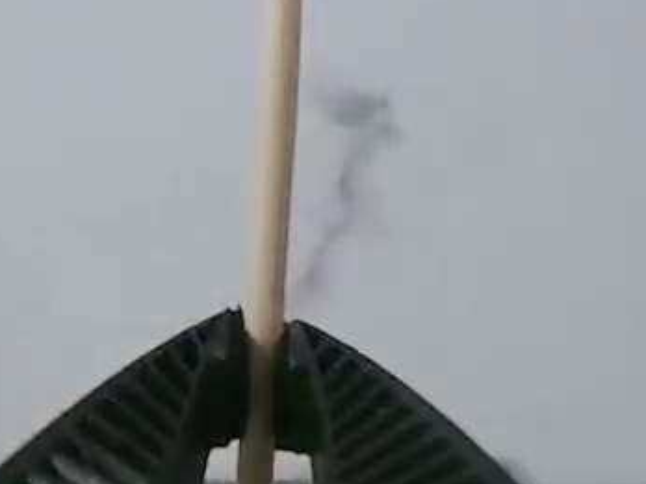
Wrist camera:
- Work out which of pixel (368,86) and pixel (112,182) is closer to the camera.
- pixel (368,86)
